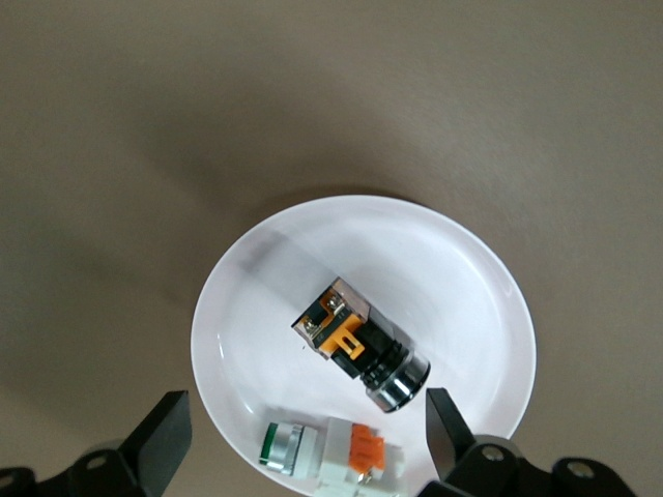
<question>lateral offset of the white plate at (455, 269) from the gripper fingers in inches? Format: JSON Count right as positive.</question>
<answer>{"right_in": 3.0}</answer>
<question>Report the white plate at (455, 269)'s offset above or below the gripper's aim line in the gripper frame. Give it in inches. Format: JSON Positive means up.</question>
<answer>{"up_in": 1.7}</answer>
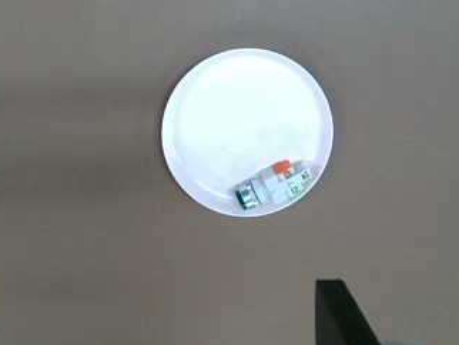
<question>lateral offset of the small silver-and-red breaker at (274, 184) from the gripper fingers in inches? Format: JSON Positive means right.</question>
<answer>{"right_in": 4.1}</answer>
